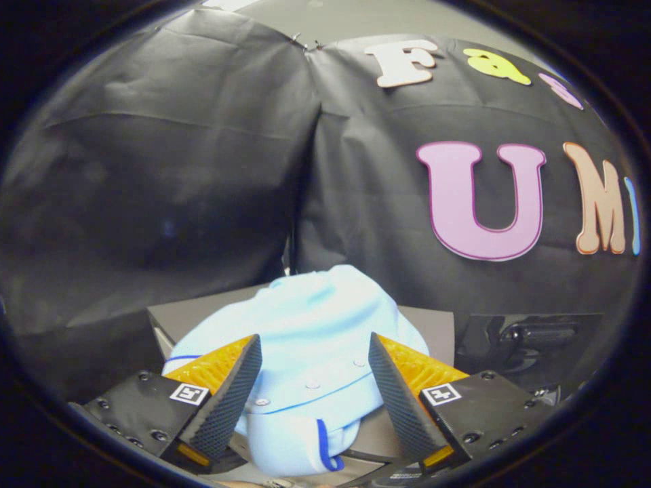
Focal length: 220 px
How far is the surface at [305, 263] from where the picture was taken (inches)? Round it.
22 in.
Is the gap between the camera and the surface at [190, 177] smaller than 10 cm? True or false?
False.
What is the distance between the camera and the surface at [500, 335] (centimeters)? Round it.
34 cm.
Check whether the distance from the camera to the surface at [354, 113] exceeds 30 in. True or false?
False.
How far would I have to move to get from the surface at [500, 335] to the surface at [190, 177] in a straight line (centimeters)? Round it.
72 cm.
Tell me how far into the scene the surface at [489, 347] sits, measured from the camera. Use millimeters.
347 mm.
